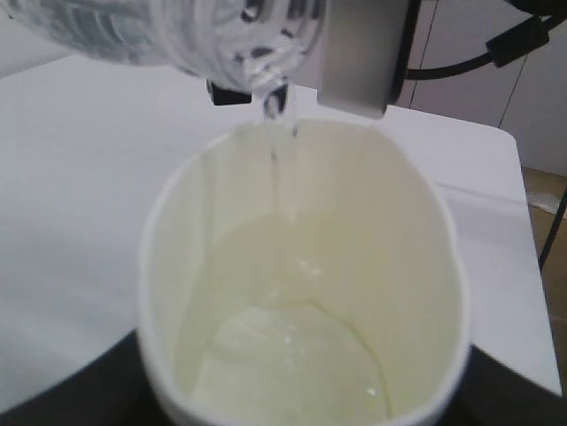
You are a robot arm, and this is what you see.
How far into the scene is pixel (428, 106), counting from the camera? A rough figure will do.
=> I'd say 204 centimeters.
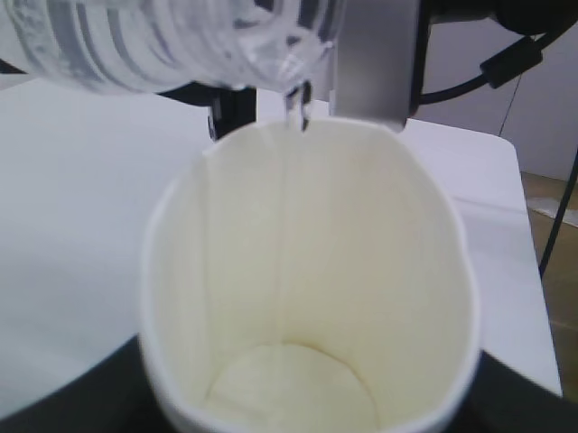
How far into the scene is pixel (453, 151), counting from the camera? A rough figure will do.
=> I'd say 51 centimeters.
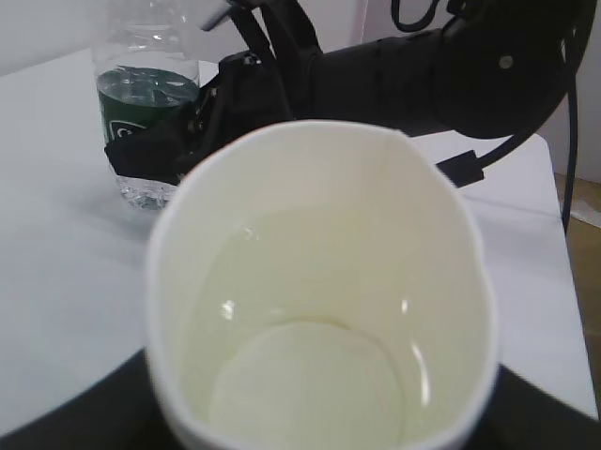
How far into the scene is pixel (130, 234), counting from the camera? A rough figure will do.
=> I'd say 32 centimeters.
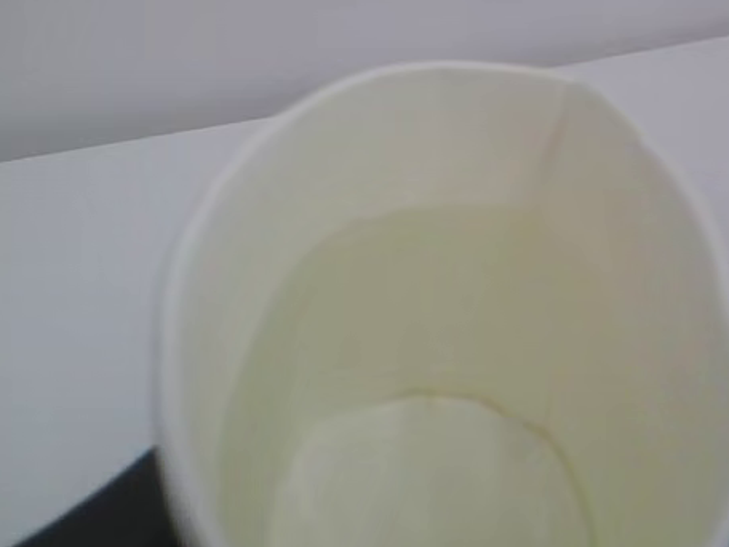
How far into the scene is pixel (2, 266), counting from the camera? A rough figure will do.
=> I'd say 32 centimeters.
